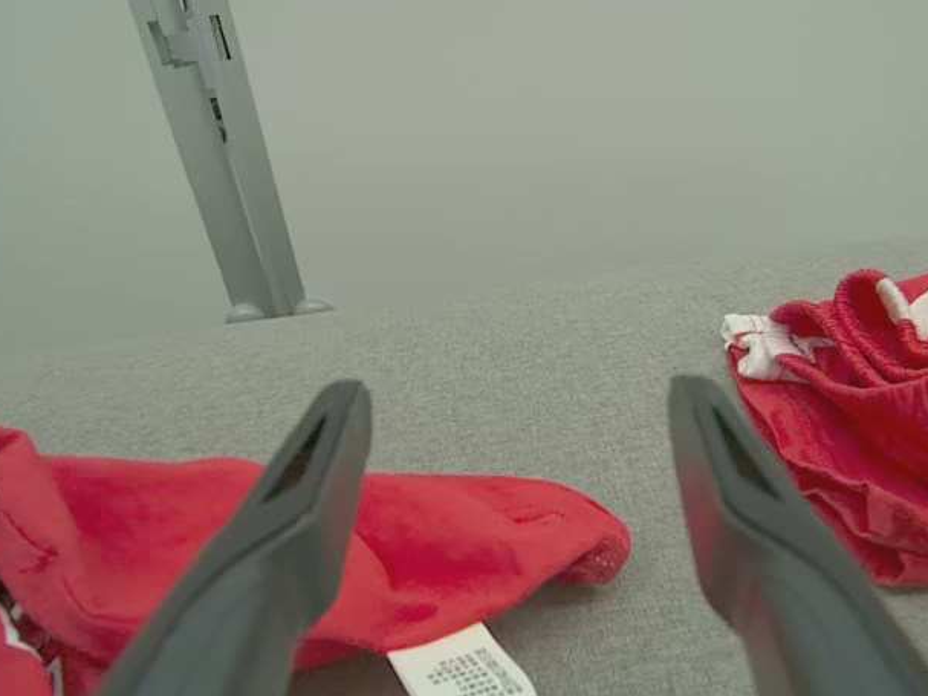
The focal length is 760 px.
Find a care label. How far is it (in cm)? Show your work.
Location: (462, 676)
Edge pixels: (408, 693), (512, 660)
Span in the image = √((512 − 408)² + (693 − 660)²) = 109 px
Actual span ≈ 2.6 cm
Depth = focal length × actual span ÷ span in the image = 760 × 2.6 ÷ 109 = 18.1 cm
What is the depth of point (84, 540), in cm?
20.0
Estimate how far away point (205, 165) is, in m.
0.683
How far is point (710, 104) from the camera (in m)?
0.675
